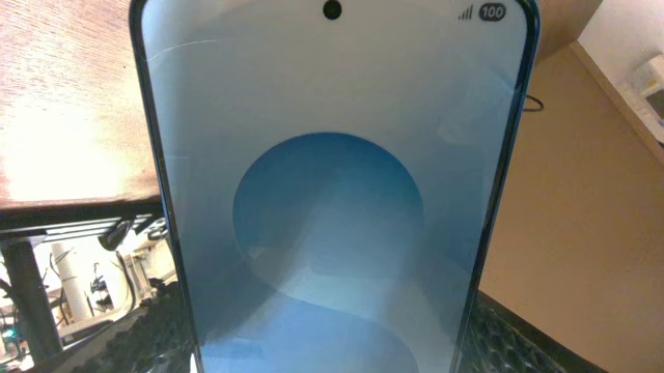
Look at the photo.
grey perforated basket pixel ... not in frame
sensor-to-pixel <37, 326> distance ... 34.9 cm
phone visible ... Y
